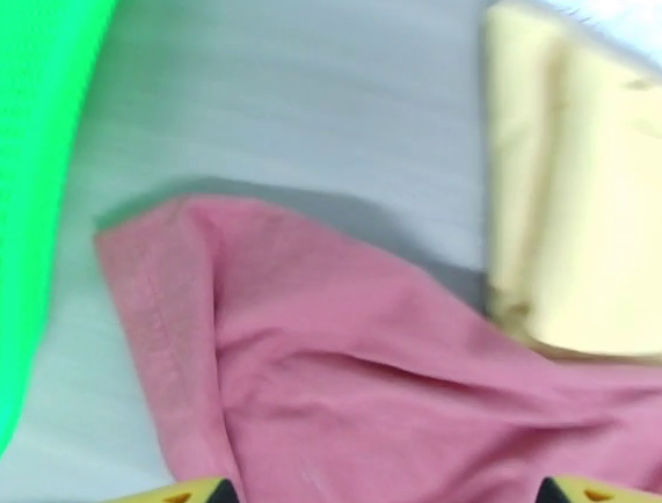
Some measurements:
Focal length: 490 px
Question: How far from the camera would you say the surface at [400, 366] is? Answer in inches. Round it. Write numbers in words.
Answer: Ten inches.

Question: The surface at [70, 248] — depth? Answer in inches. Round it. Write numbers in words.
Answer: Nine inches.

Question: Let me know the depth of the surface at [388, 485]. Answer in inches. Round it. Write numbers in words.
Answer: Nine inches.

